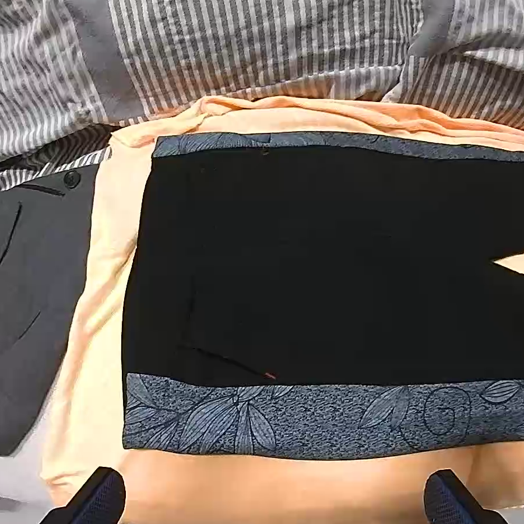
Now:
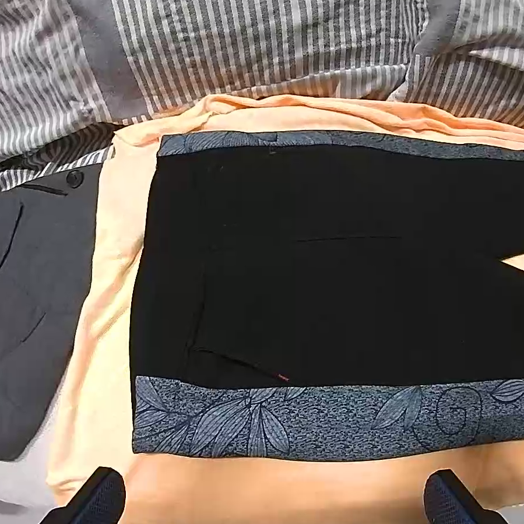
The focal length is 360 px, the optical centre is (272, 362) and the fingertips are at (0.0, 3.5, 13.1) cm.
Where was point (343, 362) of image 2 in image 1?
[333, 363]
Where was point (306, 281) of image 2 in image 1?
[296, 281]
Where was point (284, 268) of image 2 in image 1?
[273, 268]
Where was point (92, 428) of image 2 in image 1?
[85, 423]
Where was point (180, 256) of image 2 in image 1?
[173, 255]
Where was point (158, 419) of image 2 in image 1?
[148, 415]
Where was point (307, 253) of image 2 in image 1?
[297, 253]
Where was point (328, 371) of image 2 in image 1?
[318, 371]
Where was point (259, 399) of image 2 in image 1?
[247, 397]
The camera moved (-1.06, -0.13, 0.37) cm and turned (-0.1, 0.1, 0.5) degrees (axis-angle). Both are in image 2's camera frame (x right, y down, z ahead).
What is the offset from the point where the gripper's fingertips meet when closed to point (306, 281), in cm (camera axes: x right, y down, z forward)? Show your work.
In image 1: (296, 281)
Lens distortion: too large to triangulate
Depth ≈ 31.2 cm
Right of the camera ≈ 3.1 cm
Down from the camera ≈ -7.1 cm
Offset = (right, down, depth) - fingertips = (3.1, -7.1, 31.2) - (0.0, 3.5, 13.1) = (3.1, -10.6, 18.1) cm
Would the fingertips close on that exact spot? no
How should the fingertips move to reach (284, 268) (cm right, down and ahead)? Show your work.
In image 1: (273, 268)
Lens distortion: small
Without the rotation = (273, 268) rotated by (0.1, -0.1, -0.5) degrees = (272, 267)
Disparity in x = 272 - 284 = -12 px
Pixels from centre = 272 - 272 = 0 px
Depth = (focal length * move right - pixels from centre * move ahead) / disparity = (360 * (-1.06) - 0 * 0.37) / (-12) = (-381.6 - 0) / (-12) = -381.6 / (-12) = 31.8 cm
Right of the camera ≈ 1.1 cm
Down from the camera ≈ -8.5 cm
Offset = (right, down, depth) - fingertips = (1.1, -8.5, 31.8) - (0.0, 3.5, 13.1) = (1.1, -12.0, 18.7) cm
Would the fingertips close on that exact spot? no
